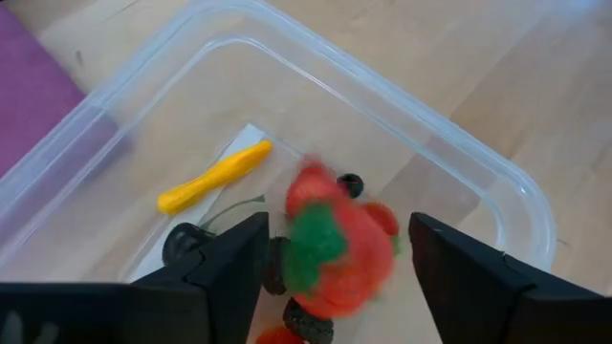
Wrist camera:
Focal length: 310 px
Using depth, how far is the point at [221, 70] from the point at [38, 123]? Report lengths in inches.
3.8 inches.

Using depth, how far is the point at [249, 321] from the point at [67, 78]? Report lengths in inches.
6.3 inches.

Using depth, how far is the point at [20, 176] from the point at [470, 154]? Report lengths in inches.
6.0 inches.

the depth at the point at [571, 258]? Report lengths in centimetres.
18.6 centimetres.

